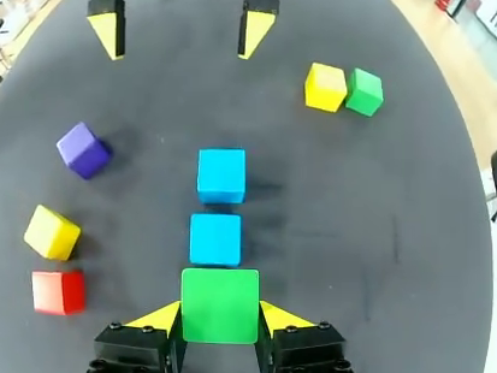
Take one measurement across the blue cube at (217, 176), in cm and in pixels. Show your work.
Actual size ~ 3.0 cm
Endpoints: (197, 176), (244, 176)
Size in pixels = 244 - 197 = 47 px
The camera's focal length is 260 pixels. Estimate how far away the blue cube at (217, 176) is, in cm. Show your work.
Distance = focal length * actual size / size in pixels = 260 * 3.0 / 47 = 16.6 cm
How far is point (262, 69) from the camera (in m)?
0.222
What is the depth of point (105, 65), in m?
0.226
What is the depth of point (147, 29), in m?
0.242
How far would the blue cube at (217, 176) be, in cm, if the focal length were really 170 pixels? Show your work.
Distance = focal length * actual size / size in pixels = 170 * 3.0 / 47 = 10.9 cm
